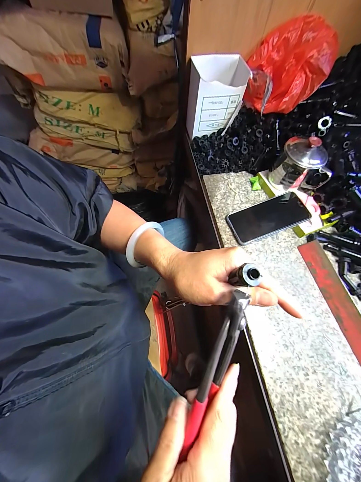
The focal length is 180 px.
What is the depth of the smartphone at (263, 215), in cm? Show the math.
Edges: (232, 232), (303, 204)
Actual size across the view: about 15.8 cm
Size in pixels = sqrt((303 - 232)^2 + (232 - 204)^2) = 76 px
Distance from the camera = focal length * actual size / size in pixels = 180 * 15.8 / 76 = 37.4 cm
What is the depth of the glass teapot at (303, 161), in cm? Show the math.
Edges: (268, 173), (332, 173)
Actual size across the view: about 13.3 cm
Size in pixels = 332 - 268 = 64 px
Distance from the camera = focal length * actual size / size in pixels = 180 * 13.3 / 64 = 37.4 cm
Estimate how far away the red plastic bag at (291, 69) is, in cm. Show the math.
Edges: (329, 24), (249, 105)
Actual size across the view: about 26.0 cm
Size in pixels = sqrt((329 - 249)^2 + (105 - 24)^2) = 114 px
Distance from the camera = focal length * actual size / size in pixels = 180 * 26.0 / 114 = 41.1 cm
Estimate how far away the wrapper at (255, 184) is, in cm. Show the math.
Edges: (253, 176), (257, 190)
Actual size across the view: about 3.5 cm
Size in pixels = sqrt((257 - 253)^2 + (190 - 176)^2) = 15 px
Distance from the camera = focal length * actual size / size in pixels = 180 * 3.5 / 15 = 42.0 cm
